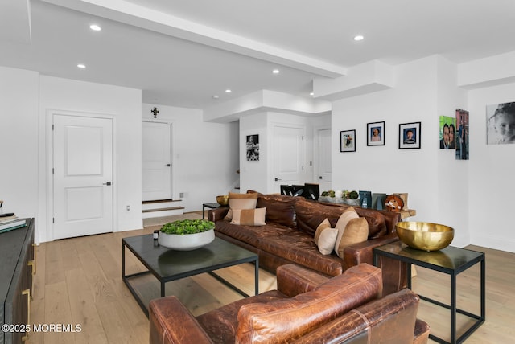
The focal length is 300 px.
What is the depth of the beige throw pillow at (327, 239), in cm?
270.9
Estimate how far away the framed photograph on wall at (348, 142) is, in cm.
488.7
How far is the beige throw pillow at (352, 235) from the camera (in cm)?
255.9
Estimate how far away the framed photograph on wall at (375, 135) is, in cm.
447.7
